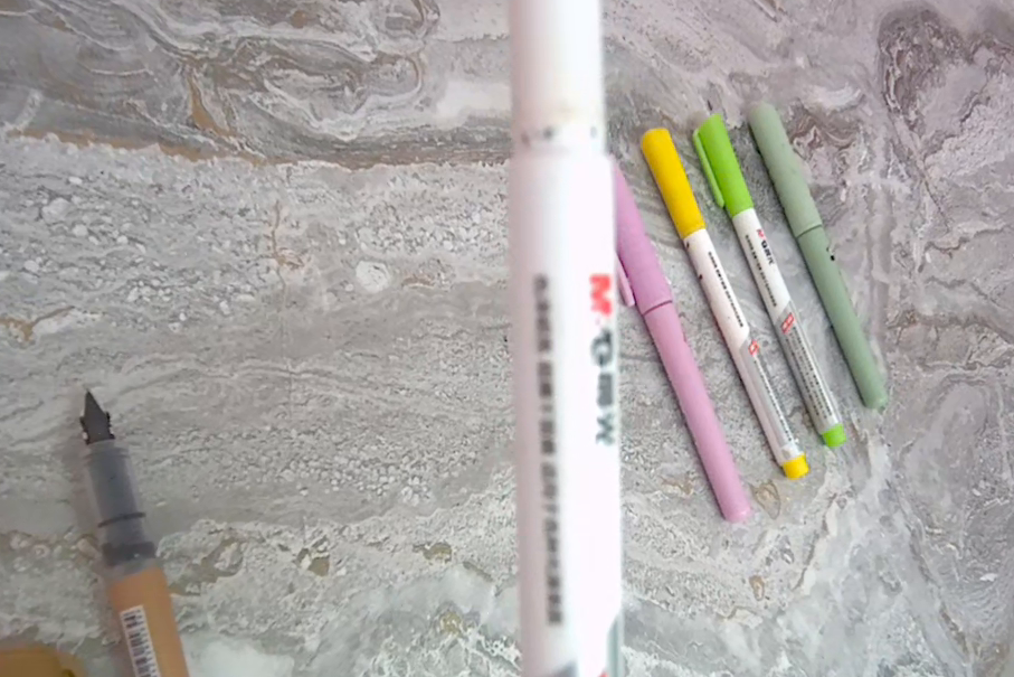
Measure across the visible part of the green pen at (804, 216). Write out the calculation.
True size ≈ 14.1 cm
Opposite edges: (758, 103), (882, 409)
Size in the image = √((882 − 758)² + (409 − 103)²) = 330 px
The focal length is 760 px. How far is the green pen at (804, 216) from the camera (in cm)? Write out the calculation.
Distance from the camera = focal length × true size ÷ size in the image = 760 × 14.1 ÷ 330 = 32.5 cm
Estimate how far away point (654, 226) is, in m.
0.306
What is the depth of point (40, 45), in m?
0.204
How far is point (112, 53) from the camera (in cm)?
21.3
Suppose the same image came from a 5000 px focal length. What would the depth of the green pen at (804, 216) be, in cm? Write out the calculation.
Distance from the camera = focal length × true size ÷ size in the image = 5000 × 14.1 ÷ 330 = 213.6 cm
